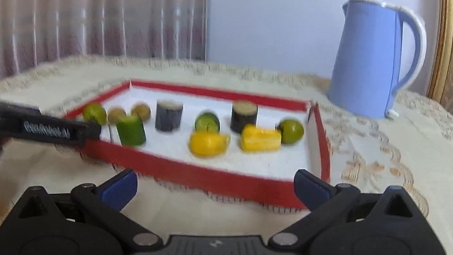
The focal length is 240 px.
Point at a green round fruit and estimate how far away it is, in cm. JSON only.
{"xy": [290, 127], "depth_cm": 28.0}
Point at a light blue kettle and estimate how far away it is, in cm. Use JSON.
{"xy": [365, 84], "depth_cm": 39.4}
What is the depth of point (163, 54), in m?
1.304
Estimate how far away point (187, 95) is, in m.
0.390
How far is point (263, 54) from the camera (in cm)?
123.8
